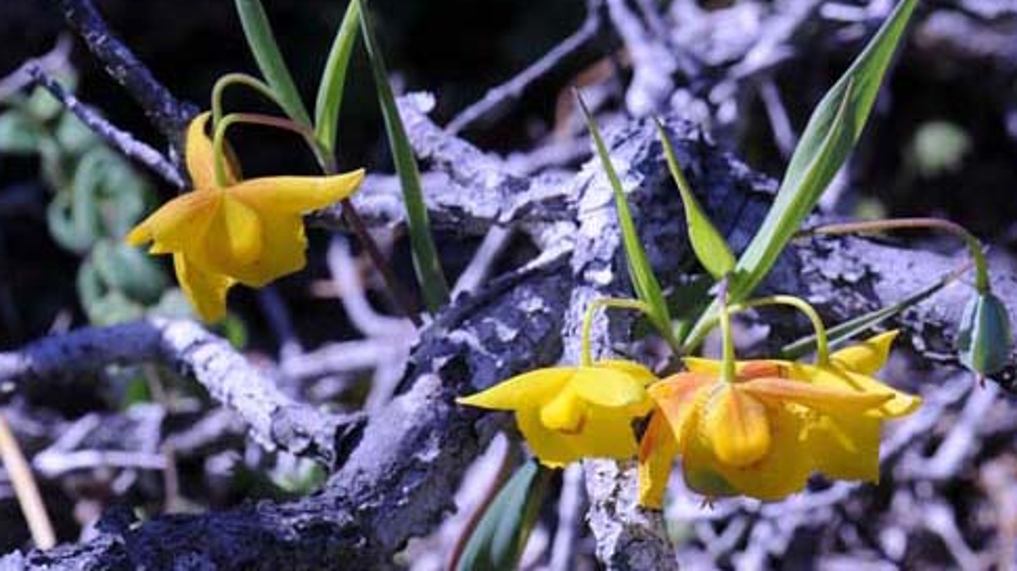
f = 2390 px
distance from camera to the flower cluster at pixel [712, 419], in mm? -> 437 mm
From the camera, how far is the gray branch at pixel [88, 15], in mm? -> 512 mm
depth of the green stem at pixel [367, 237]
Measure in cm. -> 52.8 cm
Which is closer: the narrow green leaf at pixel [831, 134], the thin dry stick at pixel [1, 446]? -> the narrow green leaf
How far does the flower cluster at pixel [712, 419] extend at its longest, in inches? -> 3.3 in
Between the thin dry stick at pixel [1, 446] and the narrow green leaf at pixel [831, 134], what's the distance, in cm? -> 27.1 cm
